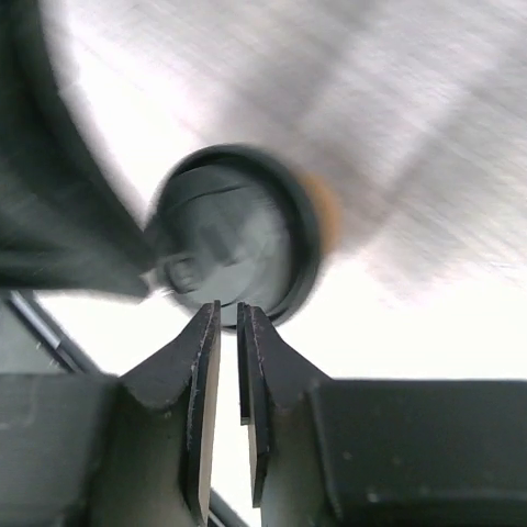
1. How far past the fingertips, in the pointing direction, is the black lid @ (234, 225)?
0.035 m
